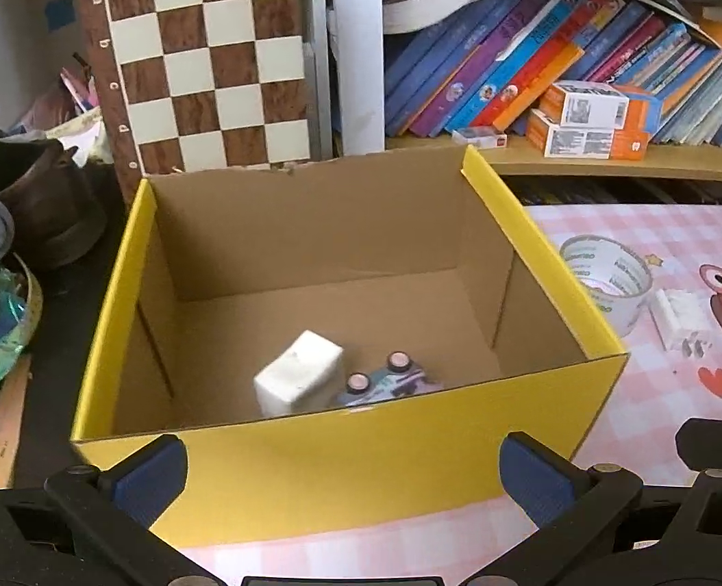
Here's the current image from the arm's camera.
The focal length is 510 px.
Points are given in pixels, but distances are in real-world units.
What distance separates the point at (409,8) from the point at (92,458)? Round it.
17 in

At what distance from the camera does the point at (669,81) appear? Round it.
I'd say 21 in.

How far off is the point at (538,55) from whoever took this picture? Round it.
Somewhere near 20 in.

